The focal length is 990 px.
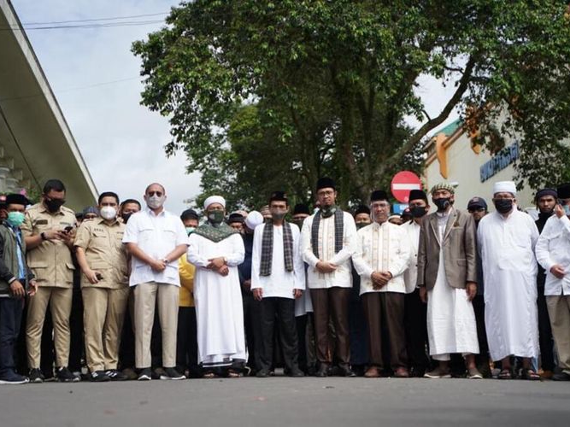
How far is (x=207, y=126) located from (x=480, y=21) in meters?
6.12

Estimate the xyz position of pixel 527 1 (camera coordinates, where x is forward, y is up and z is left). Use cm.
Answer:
(2025, 436, -498)

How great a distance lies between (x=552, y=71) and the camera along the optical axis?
21.7 m

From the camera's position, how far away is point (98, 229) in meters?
10.7

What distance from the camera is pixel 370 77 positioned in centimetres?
1972

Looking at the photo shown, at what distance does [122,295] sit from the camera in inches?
420

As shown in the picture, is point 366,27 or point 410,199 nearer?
point 410,199

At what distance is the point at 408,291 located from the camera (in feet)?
36.5

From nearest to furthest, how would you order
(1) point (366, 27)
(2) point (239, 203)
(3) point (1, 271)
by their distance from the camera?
(3) point (1, 271), (1) point (366, 27), (2) point (239, 203)

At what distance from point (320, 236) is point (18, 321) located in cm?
337

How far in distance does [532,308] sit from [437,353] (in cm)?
112

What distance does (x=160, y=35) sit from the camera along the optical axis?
2097 cm

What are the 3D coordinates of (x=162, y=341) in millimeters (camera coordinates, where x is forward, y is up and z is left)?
(10526, -1363, 1303)

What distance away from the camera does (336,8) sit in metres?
18.7

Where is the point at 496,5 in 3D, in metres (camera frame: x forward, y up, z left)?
(19.63, 4.14, -4.20)

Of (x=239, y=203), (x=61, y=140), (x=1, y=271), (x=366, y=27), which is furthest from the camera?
(x=239, y=203)

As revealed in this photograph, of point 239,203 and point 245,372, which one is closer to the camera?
point 245,372

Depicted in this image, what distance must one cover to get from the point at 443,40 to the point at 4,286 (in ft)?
42.3

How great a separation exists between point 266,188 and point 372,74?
52.5ft

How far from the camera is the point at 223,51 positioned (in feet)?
66.7

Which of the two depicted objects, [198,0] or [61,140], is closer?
[198,0]

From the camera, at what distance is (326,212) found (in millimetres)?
11202

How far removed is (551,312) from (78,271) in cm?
516
